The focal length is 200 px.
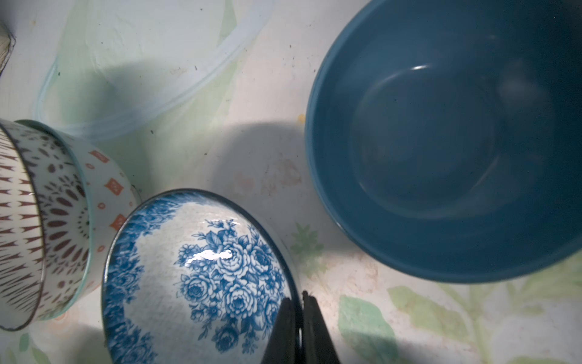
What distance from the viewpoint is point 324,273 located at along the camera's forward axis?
140mm

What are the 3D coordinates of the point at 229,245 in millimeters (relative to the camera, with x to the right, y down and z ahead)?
(-39, 34, 126)

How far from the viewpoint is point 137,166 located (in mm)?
180

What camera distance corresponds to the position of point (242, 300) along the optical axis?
12.4 cm

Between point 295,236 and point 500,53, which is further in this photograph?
point 295,236

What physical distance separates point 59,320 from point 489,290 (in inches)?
14.98

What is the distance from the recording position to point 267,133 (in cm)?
14.7

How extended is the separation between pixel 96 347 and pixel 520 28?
14.89 inches

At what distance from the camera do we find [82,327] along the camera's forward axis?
20.8 cm

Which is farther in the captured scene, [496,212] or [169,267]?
[169,267]

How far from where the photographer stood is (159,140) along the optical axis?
17.3 centimetres

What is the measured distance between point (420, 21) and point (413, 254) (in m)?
0.099

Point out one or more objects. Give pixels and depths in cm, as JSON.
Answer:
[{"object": "plain blue bowl", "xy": [440, 141], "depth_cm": 11.4}]

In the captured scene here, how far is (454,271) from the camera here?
0.085 meters

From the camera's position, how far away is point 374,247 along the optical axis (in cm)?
9.2

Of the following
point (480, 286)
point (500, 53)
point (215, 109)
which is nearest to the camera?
point (500, 53)

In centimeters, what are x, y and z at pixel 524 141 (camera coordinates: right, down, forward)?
(11.2, -2.1, 9.9)

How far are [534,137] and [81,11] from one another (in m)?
0.354
